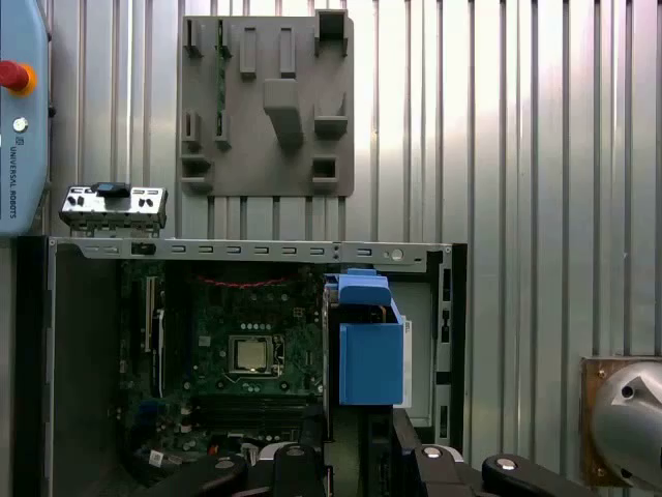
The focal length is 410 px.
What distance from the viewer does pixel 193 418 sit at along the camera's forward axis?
47.0cm

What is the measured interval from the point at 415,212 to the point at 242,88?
24.1 cm

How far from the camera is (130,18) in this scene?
469 mm

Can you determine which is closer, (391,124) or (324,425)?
(324,425)

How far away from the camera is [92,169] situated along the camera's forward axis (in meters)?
0.468

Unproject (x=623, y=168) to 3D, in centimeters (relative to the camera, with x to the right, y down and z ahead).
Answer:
(33.4, -9.8, 46.4)

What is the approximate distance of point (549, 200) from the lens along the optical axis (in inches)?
18.98

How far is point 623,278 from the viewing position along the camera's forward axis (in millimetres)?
476

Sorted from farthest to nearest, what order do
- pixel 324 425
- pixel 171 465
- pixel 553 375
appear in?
pixel 553 375 → pixel 171 465 → pixel 324 425

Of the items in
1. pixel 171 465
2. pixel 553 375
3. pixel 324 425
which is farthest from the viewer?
pixel 553 375

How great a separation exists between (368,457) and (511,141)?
439 millimetres

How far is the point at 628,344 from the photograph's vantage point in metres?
0.475

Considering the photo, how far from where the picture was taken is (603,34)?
1.509ft

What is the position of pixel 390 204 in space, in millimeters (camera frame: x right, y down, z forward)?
(68, -56, 470)

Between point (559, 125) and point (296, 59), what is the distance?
31.3cm

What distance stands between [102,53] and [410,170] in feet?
1.244

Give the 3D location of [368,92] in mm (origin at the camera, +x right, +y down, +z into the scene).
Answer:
(42, -182, 462)

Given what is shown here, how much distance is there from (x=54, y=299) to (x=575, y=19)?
0.607m

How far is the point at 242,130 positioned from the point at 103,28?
0.203 metres

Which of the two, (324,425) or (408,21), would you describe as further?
(408,21)

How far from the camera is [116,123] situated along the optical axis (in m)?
0.469

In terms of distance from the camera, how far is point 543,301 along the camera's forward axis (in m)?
0.481

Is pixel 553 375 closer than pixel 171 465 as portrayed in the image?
No
